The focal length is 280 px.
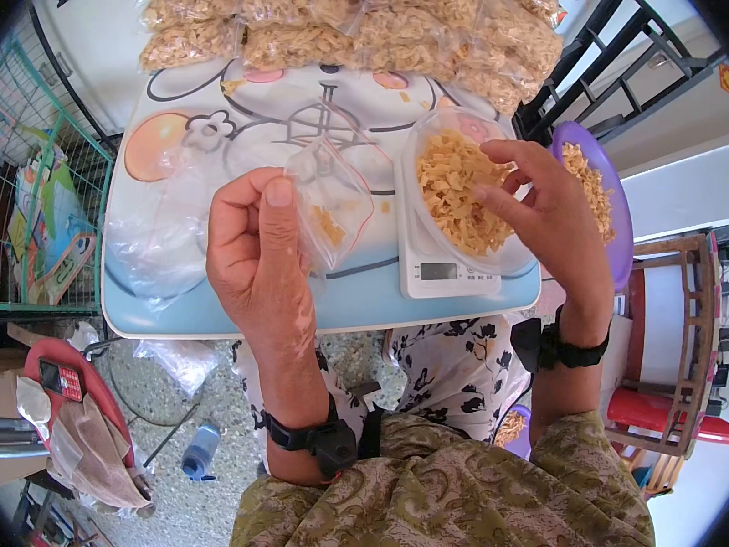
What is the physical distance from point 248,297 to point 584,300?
24.0cm

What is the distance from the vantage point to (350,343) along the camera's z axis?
814mm

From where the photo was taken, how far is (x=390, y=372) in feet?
2.70

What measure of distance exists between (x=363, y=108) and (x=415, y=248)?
19.1cm

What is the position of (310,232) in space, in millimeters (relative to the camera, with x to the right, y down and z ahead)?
(-32, -25, 167)

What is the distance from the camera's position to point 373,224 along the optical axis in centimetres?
29.8

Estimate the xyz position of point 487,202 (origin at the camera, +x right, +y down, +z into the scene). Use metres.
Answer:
(0.103, -0.059, 0.214)

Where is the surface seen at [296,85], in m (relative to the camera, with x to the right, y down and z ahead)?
(-0.085, -0.238, 0.290)

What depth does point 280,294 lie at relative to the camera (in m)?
0.15

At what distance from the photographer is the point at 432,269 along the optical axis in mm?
296

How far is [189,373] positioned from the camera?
590 millimetres

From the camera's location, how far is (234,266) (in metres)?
0.15

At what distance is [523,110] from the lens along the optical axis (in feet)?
3.74

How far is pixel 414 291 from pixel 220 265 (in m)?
0.20

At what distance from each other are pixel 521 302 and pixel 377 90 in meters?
0.36

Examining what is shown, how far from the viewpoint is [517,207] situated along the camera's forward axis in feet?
0.64
